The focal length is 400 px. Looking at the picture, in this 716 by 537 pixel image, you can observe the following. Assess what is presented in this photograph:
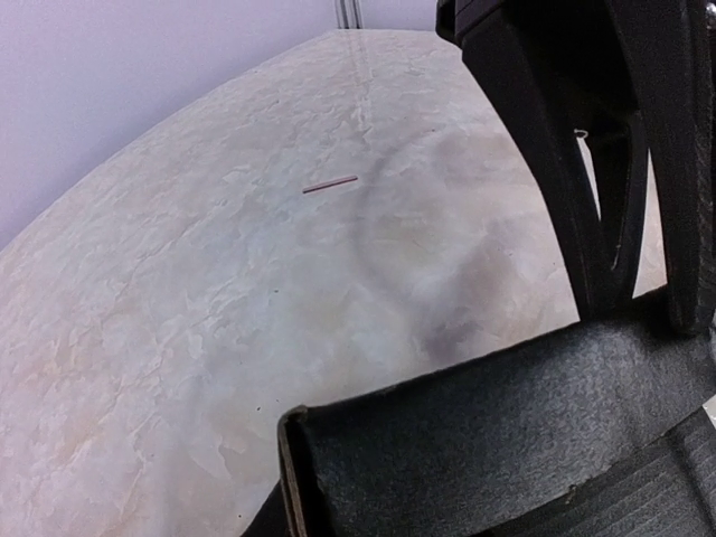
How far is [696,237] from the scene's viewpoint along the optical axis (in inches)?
2.02

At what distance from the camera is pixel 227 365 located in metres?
0.16

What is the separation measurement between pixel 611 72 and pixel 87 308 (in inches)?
10.77

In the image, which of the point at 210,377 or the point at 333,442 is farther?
the point at 210,377

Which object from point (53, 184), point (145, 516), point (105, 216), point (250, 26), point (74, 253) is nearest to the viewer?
point (145, 516)

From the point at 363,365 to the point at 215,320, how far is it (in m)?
0.08

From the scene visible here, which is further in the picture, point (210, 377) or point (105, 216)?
point (105, 216)

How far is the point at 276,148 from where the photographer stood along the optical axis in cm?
29.2

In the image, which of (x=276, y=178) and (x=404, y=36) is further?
(x=404, y=36)

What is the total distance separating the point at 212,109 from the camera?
382mm

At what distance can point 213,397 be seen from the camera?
15.3 centimetres

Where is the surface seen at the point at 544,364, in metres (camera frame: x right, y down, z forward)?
(0.033, 0.017, 0.063)

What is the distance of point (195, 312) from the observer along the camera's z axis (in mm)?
187

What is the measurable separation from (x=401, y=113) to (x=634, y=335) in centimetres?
27.7

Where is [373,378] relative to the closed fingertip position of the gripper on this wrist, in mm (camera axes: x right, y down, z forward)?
(4, -8, 56)

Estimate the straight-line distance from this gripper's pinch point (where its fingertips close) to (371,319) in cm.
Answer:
8.2

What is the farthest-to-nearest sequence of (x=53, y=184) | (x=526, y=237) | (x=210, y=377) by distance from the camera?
1. (x=53, y=184)
2. (x=526, y=237)
3. (x=210, y=377)

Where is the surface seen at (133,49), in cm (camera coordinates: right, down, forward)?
(-25.1, -24.5, 34.4)

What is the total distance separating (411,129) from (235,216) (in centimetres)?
14.4

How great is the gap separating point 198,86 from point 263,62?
0.12 m

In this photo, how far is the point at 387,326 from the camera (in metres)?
0.17

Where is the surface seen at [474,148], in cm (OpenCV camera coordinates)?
(7.9, -8.2, 25.3)

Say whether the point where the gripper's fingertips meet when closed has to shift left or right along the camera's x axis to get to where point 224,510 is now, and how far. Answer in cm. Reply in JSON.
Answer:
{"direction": "left", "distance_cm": 5.0}

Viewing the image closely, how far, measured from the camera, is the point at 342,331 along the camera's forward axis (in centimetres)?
16.8

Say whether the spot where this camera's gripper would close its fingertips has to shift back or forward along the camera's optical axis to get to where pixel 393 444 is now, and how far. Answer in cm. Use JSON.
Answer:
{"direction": "back", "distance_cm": 3.5}

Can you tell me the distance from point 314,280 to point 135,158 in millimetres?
270

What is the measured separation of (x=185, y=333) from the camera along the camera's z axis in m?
0.18
